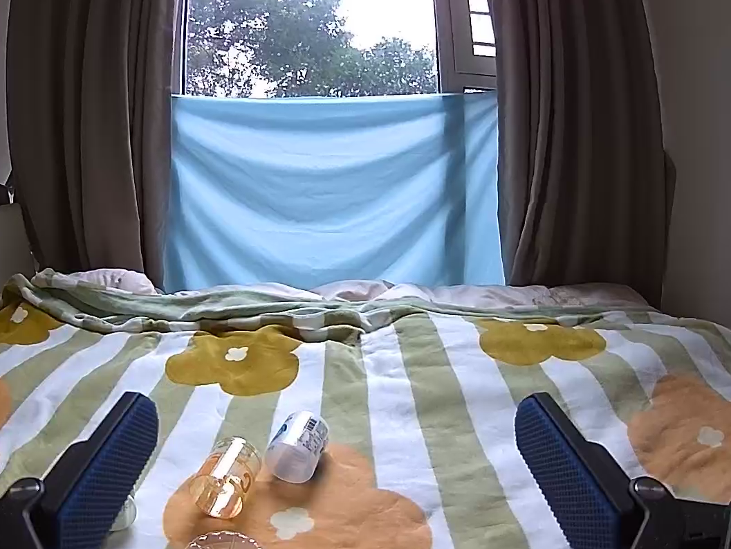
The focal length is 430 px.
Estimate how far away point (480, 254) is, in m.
1.30
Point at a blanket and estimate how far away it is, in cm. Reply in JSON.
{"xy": [472, 496], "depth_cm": 40.2}
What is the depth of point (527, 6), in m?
0.96
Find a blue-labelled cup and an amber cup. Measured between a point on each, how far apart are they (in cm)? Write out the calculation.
Blue-labelled cup: pixel (298, 447), depth ≈ 44.4 cm
Amber cup: pixel (226, 477), depth ≈ 38.7 cm
Gap across the image ≈ 7.1 cm
Depth gap = 44.4 − 38.7 = 5.7 cm
Straight-line distance = √(gap across the image² + depth gap²) = √(7.1² + 5.7²) = 9.1 cm
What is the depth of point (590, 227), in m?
1.11
